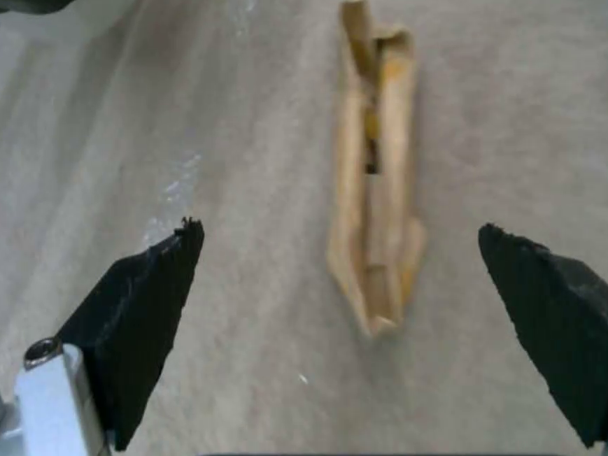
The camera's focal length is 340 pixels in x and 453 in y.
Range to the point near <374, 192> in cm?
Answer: 25.3
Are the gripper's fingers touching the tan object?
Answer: No, they're apart from it.
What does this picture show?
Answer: A blurry, narrow tan object that looks like folded paper or cardboard lies on a greyish-beige surface, with dark gripper fingers on either side.
